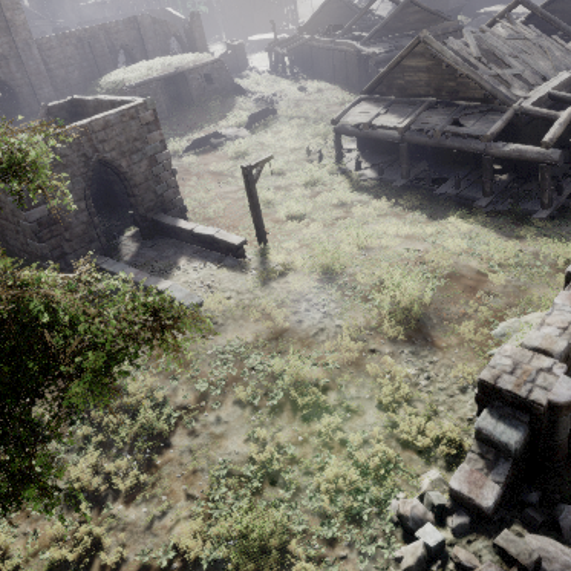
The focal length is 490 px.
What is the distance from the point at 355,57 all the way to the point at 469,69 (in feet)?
54.2

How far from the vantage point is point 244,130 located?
3084 cm

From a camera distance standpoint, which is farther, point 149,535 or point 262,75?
point 262,75

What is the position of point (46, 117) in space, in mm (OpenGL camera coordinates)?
(-10535, 7498, -20937)

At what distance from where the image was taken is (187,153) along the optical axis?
94.4ft

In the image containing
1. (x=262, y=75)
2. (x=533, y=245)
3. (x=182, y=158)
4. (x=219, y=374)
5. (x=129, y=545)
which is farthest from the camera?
(x=262, y=75)

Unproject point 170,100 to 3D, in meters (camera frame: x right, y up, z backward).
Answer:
(-8.19, 13.29, -33.45)

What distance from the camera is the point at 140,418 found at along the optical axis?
11.9 metres

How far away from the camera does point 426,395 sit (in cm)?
1245

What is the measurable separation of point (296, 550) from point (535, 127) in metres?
19.4

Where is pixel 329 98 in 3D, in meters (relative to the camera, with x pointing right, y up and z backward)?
(3.37, 14.27, -35.39)

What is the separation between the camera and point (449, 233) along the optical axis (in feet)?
59.5

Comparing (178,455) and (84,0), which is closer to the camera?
(178,455)

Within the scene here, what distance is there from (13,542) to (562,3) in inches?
1424

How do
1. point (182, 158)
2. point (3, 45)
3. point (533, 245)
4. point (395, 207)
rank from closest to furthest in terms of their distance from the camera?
point (533, 245) < point (395, 207) < point (182, 158) < point (3, 45)

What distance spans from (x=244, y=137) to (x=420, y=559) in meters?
26.1

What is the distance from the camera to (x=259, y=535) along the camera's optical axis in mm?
9569

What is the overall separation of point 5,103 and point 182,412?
36.1 m

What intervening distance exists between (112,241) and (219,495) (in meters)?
12.1

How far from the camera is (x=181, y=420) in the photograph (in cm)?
1232

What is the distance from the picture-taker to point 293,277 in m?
16.0

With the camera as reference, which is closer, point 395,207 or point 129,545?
point 129,545

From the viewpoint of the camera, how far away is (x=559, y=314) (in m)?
11.4
